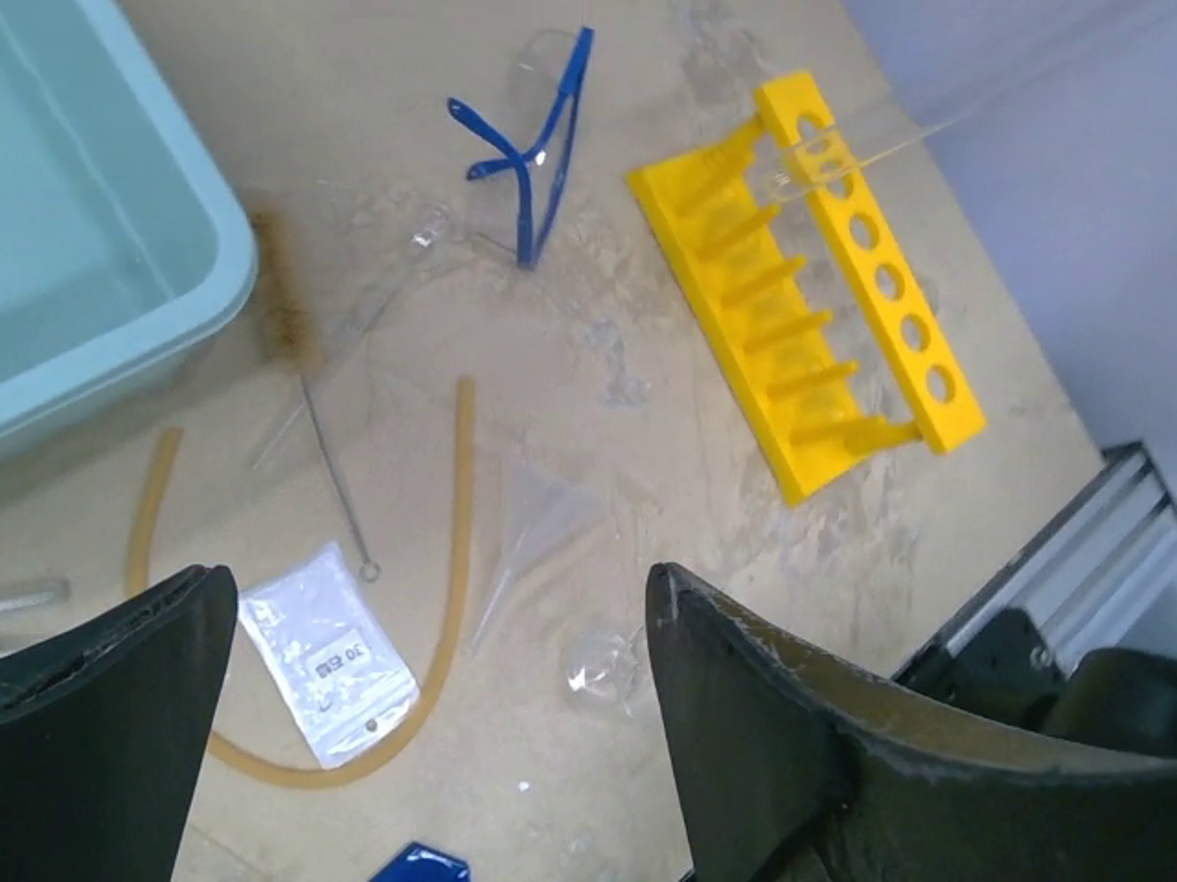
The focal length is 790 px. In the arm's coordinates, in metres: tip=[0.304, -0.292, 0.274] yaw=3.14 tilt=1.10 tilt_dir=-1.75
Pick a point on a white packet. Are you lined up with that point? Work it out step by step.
White packet: at (328, 653)
Going straight down, the gripper lands at: (288, 616)
Offset right in the picture ≈ 0.019 m
Offset up in the picture ≈ -0.017 m
Picture right, in the arm's axes = (cos(yaw), sin(yaw)) = (cos(3.14), sin(3.14)) = (-1.000, 0.002)
Picture up, in the arm's axes = (-sin(yaw), cos(yaw)) = (-0.002, -1.000)
Move = offset right × picture right + offset up × picture up = 0.019 × (-1.000, 0.002) + (-0.017) × (-0.002, -1.000) = (-0.019, 0.017) m
Target = tip + move = (0.304, -0.292) + (-0.019, 0.017) = (0.285, -0.275) m
Distance to move = √((-0.019)² + 0.017²) = 0.025 m
Lined up (within 0.02 m)? 0.025 ≥ 0.02, so no
